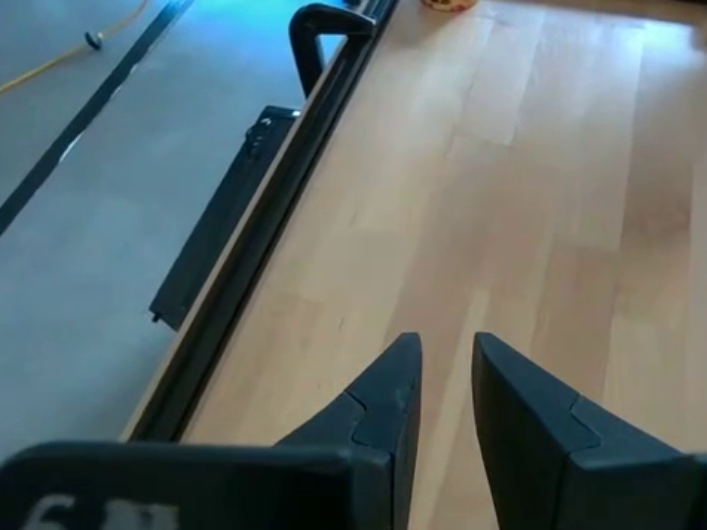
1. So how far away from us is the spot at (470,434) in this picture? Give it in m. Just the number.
0.28
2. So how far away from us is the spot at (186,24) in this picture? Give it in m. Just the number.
1.99
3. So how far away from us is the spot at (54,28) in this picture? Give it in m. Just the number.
2.05
